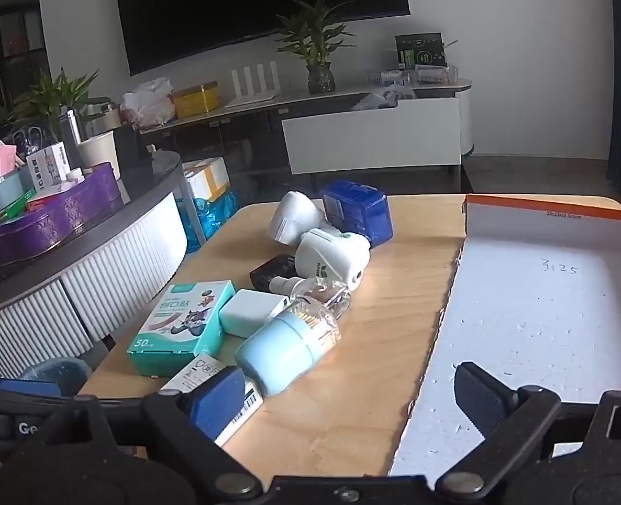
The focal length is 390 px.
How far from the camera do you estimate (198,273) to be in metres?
0.449

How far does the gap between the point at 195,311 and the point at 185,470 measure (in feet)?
0.895

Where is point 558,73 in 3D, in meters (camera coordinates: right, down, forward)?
(1.002, -0.771, 1.264)

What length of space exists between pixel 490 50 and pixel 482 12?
0.169 meters

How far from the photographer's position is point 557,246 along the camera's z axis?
35.0 cm

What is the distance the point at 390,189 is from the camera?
153.6 centimetres

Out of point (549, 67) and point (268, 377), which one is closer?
point (268, 377)

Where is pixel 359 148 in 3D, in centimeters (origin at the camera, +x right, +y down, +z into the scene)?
(15.7, -34.6, 126.2)

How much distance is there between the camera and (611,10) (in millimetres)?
1012

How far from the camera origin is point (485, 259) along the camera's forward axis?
14.15 inches

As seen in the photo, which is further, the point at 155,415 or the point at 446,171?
the point at 446,171

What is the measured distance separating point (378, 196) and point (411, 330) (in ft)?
0.525

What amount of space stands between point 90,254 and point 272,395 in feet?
1.593

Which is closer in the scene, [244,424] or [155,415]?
[155,415]

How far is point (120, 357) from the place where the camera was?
1.097 feet

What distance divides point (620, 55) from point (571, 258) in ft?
4.478

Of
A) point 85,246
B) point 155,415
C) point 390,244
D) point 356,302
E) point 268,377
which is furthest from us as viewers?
point 85,246

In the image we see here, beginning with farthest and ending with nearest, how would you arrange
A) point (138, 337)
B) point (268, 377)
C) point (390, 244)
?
point (390, 244) > point (138, 337) > point (268, 377)

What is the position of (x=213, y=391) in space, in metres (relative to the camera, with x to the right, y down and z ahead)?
(-0.029, 0.039, 0.106)

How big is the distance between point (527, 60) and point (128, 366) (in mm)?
1682

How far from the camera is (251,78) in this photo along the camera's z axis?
1.607 metres

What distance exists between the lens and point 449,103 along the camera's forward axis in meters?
1.108

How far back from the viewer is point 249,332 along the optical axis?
0.316 meters
